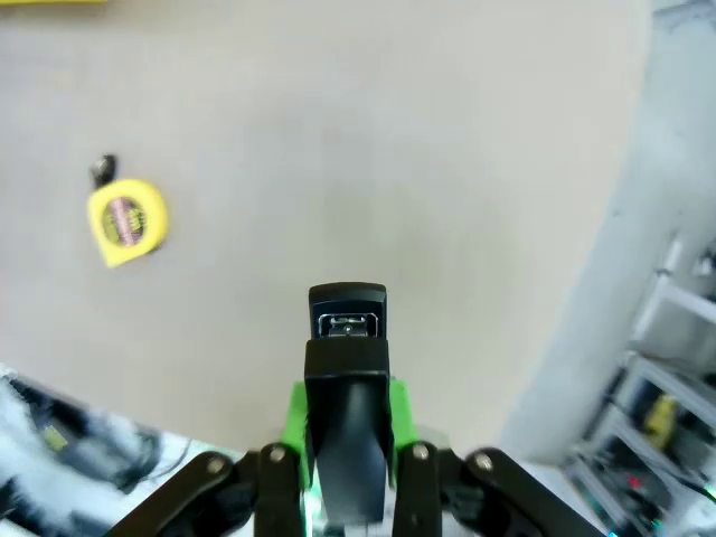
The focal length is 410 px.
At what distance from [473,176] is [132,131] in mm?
256

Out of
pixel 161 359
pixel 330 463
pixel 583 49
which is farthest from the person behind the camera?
pixel 161 359

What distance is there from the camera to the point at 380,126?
0.268 metres

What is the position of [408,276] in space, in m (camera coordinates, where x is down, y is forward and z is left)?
(-0.003, 0.302, -0.045)

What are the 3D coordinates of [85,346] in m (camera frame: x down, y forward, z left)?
(0.062, 0.328, 0.248)

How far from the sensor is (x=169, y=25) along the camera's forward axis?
0.238 m

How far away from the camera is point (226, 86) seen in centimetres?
25.5

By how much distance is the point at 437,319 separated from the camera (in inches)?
12.34

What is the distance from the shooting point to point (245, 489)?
0.091m

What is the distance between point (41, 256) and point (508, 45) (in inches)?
16.78

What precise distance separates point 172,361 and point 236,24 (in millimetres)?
276

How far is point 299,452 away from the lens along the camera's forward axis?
105mm

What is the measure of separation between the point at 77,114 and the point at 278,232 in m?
0.195

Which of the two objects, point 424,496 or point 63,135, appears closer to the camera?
point 424,496

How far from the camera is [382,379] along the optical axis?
0.386ft

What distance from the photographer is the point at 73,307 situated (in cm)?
31.4

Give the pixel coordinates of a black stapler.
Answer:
(346, 335)

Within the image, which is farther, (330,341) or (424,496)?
(330,341)
